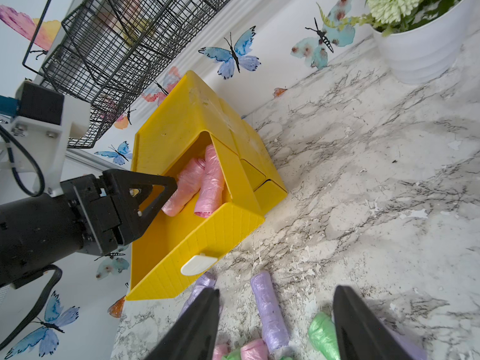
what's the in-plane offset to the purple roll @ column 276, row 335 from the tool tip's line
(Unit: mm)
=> 7 millimetres right, then 247 millimetres down
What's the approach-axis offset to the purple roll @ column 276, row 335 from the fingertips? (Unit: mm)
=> approximately 124 millimetres
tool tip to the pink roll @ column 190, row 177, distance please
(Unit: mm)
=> approximately 271 millimetres
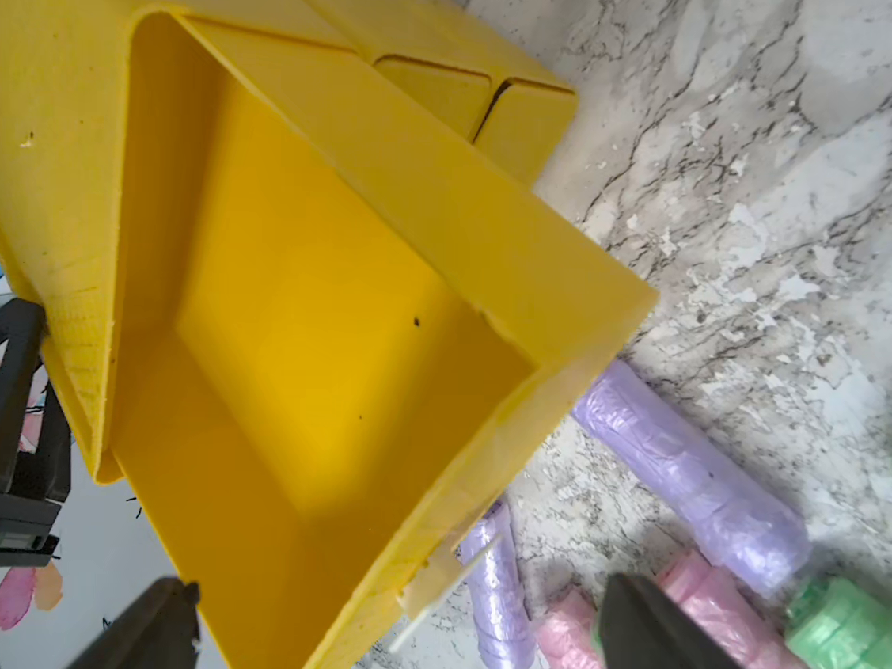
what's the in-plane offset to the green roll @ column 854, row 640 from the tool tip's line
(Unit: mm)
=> 184 millimetres right, then 115 millimetres down
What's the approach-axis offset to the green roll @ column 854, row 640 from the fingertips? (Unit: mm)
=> approximately 72 millimetres
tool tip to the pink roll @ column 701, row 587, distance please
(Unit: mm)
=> approximately 227 millimetres
